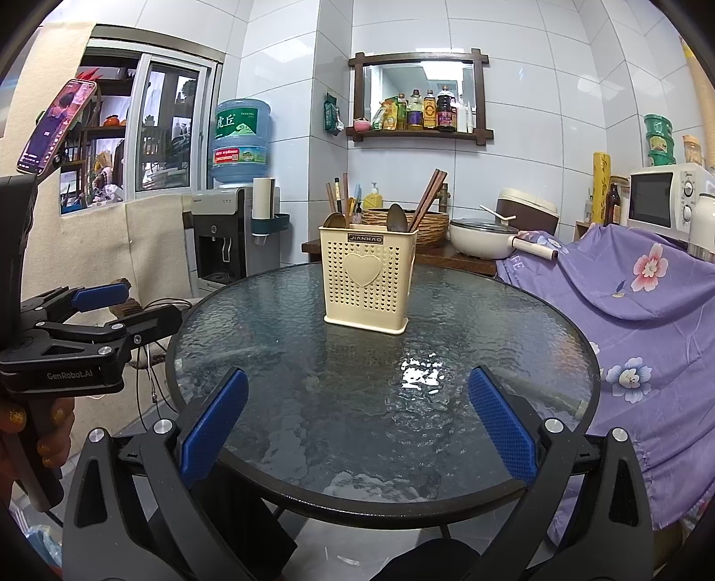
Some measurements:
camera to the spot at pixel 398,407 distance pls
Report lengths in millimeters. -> Around 270 millimeters
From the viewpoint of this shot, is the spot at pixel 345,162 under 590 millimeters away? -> No
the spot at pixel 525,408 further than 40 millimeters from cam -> Yes
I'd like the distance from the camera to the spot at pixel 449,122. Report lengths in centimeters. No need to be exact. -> Around 108 centimeters
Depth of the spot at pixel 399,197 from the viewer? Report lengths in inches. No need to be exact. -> Around 55 inches
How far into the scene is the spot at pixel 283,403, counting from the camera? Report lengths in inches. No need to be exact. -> Around 11 inches
